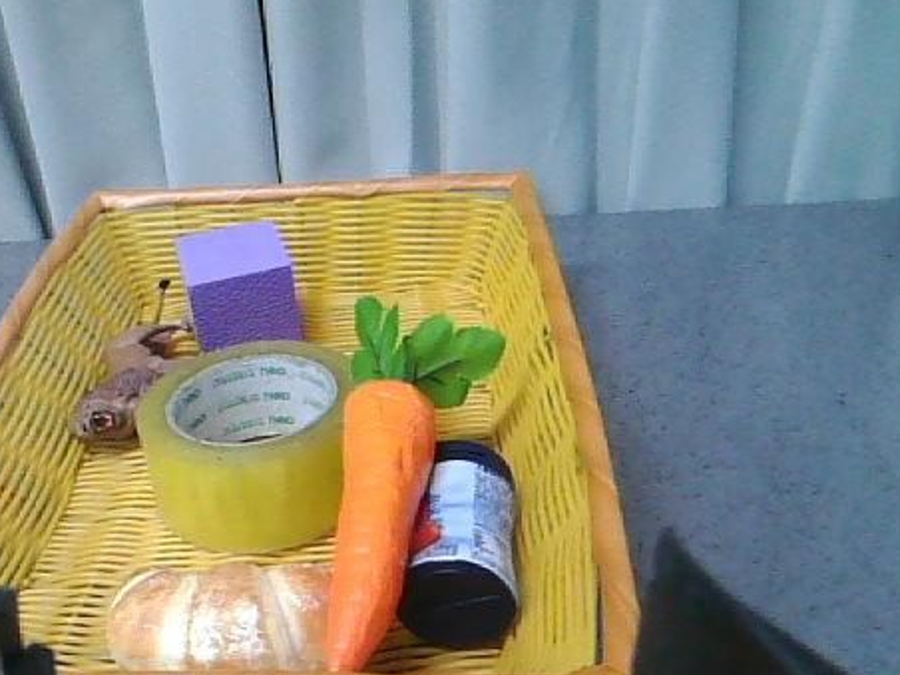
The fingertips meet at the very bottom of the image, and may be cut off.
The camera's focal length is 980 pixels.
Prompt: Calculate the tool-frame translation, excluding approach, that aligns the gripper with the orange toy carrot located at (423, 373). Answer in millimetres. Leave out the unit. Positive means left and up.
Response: -43, -83

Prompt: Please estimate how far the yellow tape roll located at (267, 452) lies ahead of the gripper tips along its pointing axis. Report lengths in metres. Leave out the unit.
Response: 0.288

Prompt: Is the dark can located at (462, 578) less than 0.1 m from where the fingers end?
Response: No.

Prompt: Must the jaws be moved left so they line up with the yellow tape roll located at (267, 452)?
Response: Yes.

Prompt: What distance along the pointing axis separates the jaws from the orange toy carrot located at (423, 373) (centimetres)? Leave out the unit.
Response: 32.2

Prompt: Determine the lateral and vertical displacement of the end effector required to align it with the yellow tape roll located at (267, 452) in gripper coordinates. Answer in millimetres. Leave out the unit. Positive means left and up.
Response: 26, -107

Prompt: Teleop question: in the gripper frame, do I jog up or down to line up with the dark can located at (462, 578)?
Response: down

